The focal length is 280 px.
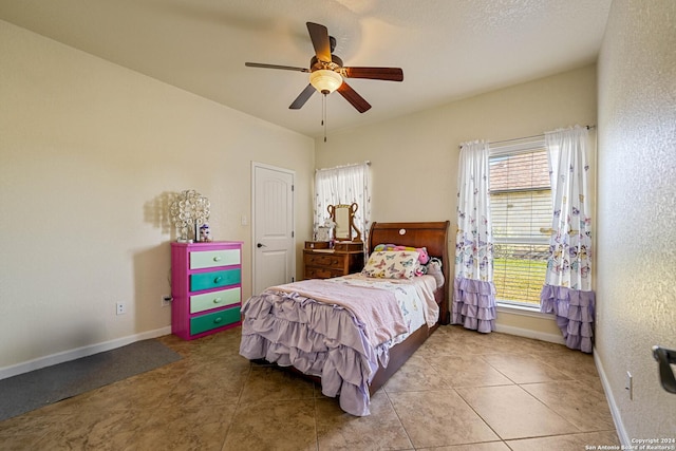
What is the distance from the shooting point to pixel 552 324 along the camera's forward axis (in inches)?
109

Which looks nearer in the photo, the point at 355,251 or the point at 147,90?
the point at 147,90

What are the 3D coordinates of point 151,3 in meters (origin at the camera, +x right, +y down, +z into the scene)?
(-1.30, -1.55, 1.93)

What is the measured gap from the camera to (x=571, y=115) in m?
2.69

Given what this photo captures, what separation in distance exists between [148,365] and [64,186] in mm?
1702

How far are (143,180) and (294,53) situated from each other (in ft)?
6.49

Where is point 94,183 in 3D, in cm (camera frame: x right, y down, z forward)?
(-224, -39, 255)

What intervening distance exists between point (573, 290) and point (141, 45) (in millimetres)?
4441

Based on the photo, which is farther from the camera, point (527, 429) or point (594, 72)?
point (594, 72)

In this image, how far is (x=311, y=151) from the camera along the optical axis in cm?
475

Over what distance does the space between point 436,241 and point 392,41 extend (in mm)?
2174

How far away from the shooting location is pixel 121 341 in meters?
2.71

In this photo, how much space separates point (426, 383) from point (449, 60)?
9.08 ft

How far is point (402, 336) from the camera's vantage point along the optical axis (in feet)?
7.34

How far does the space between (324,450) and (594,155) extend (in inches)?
127

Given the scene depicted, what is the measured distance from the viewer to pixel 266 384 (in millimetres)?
2041

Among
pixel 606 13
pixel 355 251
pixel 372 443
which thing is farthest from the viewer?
pixel 355 251

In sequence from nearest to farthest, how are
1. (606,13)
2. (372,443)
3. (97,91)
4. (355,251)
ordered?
(372,443) < (606,13) < (97,91) < (355,251)

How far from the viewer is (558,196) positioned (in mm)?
2682

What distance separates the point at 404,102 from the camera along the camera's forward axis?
3.40 m

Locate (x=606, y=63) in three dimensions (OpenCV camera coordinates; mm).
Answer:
(1999, -1202, 2059)

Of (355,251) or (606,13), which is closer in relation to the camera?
(606,13)

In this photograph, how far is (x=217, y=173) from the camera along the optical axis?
3492mm
